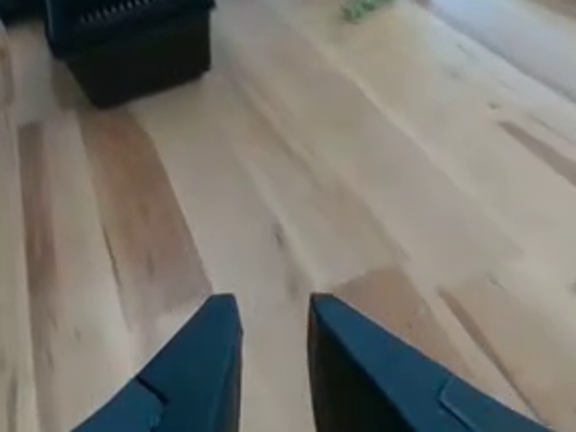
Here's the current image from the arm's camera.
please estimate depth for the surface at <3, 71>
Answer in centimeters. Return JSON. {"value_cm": 51.0}
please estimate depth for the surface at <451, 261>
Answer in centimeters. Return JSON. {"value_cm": 29.7}
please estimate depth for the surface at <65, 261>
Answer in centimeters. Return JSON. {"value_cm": 32.9}
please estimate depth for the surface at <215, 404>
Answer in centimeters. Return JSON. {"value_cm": 6.8}
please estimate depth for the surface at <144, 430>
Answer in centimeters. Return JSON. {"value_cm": 6.1}
